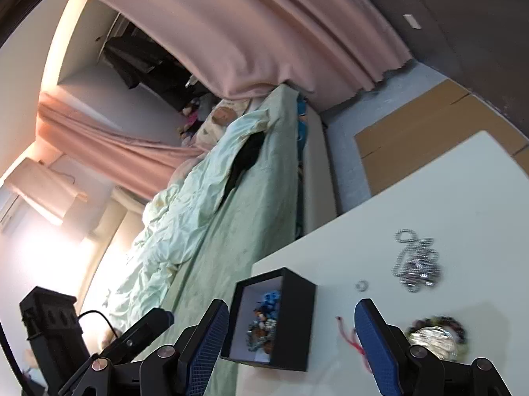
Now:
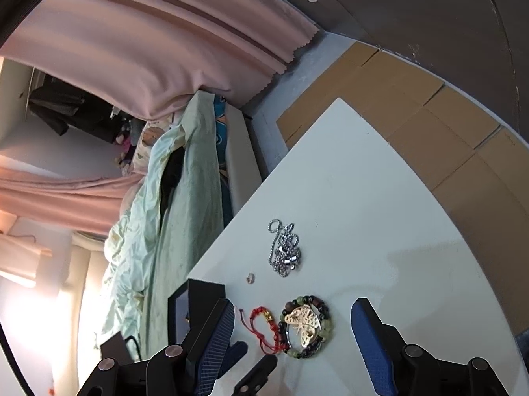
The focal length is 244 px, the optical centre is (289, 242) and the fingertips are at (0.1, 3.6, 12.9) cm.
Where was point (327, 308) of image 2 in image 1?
[466, 334]
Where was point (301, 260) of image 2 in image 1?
[439, 280]
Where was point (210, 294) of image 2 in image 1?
[300, 291]
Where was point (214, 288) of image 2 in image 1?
[305, 286]
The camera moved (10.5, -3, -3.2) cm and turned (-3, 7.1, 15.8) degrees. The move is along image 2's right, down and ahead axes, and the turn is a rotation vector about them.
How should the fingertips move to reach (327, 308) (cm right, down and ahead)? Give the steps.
In image 1: (466, 334)
Lens distortion: too large to triangulate
Depth ≈ 20.2 cm
Right of the camera ≈ 3.3 cm
Down from the camera ≈ 5.7 cm
From the fingertips = (right, down, depth) − fingertips = (3.3, 5.7, 20.2) − (0.1, 3.6, 12.9) = (3.2, 2.1, 7.3) cm
Is that point where the fingertips would close? no
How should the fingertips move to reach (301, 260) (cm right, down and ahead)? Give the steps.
In image 1: (439, 280)
Lens distortion: too large to triangulate
Depth ≈ 24.1 cm
Right of the camera = (x − centre x) × depth / focal length = (301 − 289) × 24.1 / 244 = 1.2 cm
Down from the camera = (y − centre y) × depth / focal length = (260 − 242) × 24.1 / 244 = 1.8 cm
From the fingertips = (right, down, depth) − fingertips = (1.2, 1.8, 24.1) − (0.1, 3.6, 12.9) = (1.1, -1.8, 11.2) cm
Is that point where the fingertips would close? no
